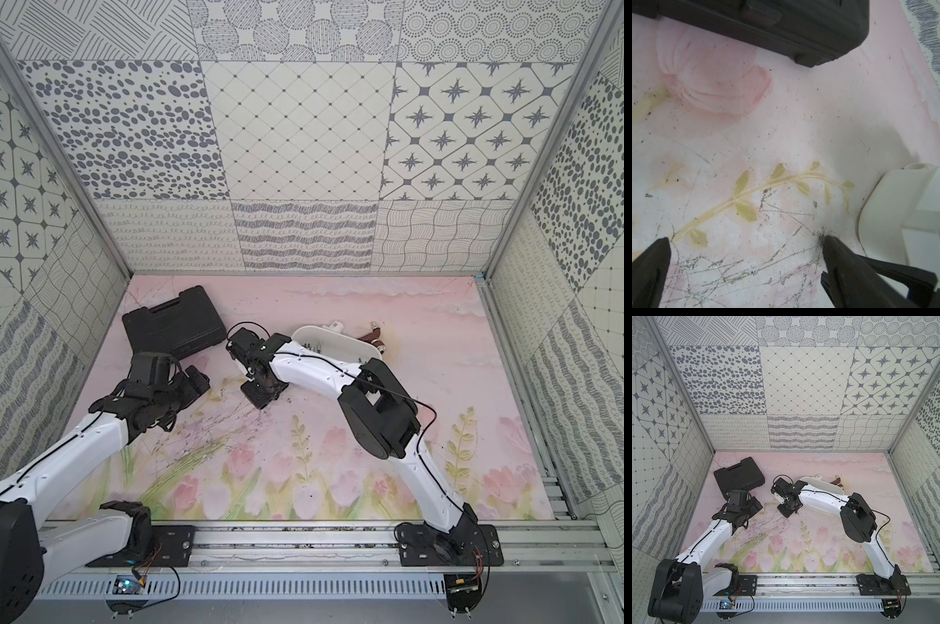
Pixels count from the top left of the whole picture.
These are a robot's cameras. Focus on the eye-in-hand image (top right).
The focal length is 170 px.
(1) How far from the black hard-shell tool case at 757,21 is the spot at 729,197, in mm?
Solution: 138 mm.
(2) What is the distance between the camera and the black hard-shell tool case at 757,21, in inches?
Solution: 4.9 in.
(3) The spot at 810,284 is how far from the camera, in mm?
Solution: 230 mm.
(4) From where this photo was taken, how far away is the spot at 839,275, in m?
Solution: 0.092 m.
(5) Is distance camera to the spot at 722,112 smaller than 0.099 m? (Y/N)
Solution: N.
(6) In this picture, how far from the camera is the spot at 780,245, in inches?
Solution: 7.8 in.
